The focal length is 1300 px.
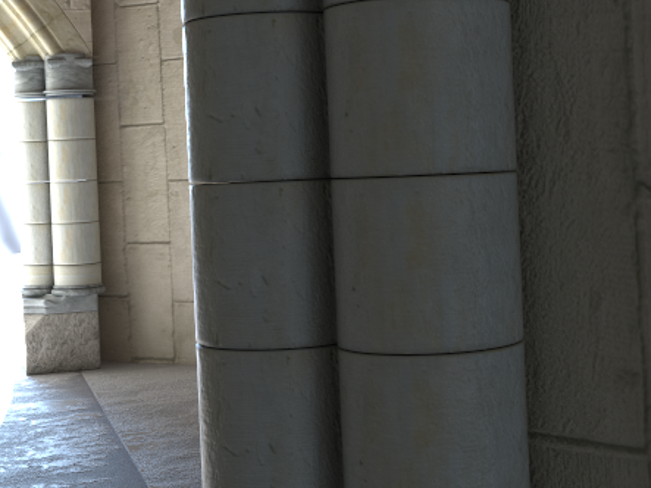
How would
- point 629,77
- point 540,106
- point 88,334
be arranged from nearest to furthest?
1. point 629,77
2. point 540,106
3. point 88,334

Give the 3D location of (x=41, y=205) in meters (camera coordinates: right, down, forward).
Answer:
(-1.59, -0.22, 7.39)

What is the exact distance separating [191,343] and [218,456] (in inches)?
218

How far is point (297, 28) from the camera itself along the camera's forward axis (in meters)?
1.78

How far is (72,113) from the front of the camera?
7.24 meters

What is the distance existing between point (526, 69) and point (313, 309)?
451 millimetres

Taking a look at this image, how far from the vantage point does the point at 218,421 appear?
1.85m

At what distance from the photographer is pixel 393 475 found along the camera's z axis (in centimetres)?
171

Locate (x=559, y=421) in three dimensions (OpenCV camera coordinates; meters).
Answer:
(0.33, 0.25, 1.83)

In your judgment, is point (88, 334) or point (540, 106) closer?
point (540, 106)

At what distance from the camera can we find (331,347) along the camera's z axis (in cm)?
182

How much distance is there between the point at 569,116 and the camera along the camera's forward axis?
1777 mm

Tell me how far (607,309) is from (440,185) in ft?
0.97

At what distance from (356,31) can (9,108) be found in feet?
25.1

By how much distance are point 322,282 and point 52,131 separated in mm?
5716

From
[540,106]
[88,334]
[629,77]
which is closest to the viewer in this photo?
[629,77]

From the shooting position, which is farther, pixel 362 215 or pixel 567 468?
pixel 567 468

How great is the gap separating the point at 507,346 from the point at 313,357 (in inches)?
10.6

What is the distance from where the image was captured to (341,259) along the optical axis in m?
1.76

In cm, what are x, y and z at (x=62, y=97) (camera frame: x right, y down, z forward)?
(-151, -84, 752)

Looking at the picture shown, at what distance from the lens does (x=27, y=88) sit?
289 inches

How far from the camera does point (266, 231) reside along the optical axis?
179 centimetres
